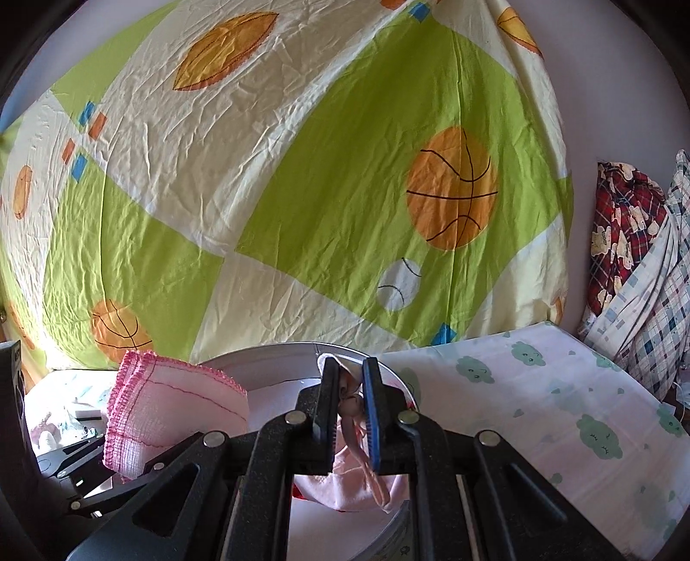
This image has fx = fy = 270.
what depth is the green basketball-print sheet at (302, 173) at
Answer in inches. The depth is 11.2 in.
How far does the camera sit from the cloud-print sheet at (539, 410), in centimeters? 20.8 cm, roughly.
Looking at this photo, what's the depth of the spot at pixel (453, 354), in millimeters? It's about 346 mm away.
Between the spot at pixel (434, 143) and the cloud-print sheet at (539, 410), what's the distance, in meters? 0.340 m or so.
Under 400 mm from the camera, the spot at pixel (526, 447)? Yes.
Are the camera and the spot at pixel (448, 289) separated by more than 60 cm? No.
